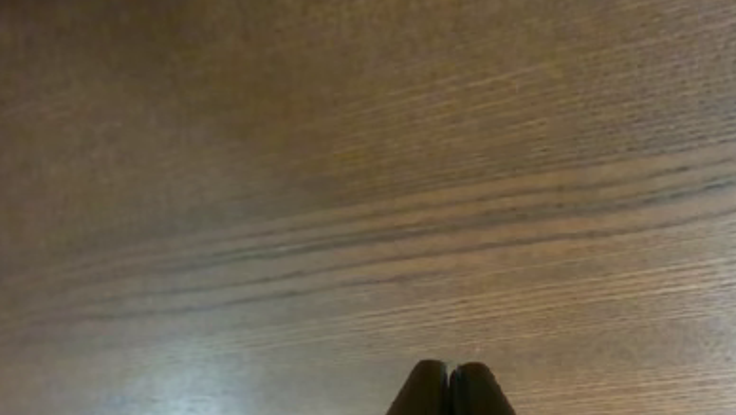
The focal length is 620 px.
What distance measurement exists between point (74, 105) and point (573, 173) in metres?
0.221

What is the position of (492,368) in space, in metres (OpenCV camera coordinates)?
(0.056, 0.072, 0.268)

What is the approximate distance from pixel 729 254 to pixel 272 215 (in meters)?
0.190

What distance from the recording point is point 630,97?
215 millimetres

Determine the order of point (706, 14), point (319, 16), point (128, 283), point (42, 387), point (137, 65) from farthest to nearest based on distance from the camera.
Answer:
point (42, 387), point (128, 283), point (137, 65), point (319, 16), point (706, 14)

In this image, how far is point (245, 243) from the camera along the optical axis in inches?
11.41

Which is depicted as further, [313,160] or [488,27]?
[313,160]

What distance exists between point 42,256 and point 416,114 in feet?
0.696

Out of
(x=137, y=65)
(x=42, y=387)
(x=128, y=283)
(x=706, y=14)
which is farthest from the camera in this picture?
(x=42, y=387)

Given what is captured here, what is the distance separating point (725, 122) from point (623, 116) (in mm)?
36

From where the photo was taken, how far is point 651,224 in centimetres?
22.6

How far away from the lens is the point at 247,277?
11.63 inches

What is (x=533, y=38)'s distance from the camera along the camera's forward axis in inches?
8.71

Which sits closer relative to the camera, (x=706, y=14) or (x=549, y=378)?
(x=706, y=14)

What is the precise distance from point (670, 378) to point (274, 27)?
0.711ft

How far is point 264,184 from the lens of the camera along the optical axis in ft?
0.909

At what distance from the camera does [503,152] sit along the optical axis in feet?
0.779

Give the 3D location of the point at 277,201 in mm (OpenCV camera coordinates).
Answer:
(-38, -2, 277)

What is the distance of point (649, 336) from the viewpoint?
23.9cm

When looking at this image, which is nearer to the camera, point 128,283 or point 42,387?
point 128,283

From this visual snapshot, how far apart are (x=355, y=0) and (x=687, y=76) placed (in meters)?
0.124

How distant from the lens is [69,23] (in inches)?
11.19

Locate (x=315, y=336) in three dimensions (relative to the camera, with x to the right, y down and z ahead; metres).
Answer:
(-0.024, 0.061, 0.294)
